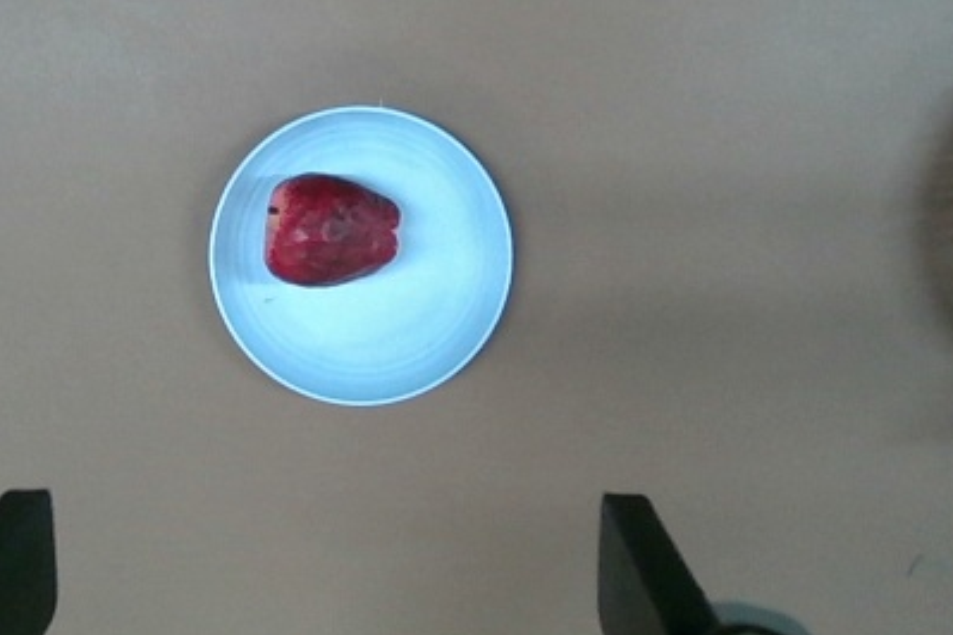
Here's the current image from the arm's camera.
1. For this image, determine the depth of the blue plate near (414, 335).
~626 mm
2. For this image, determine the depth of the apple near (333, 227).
~566 mm
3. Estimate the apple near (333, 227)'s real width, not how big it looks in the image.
~82 mm
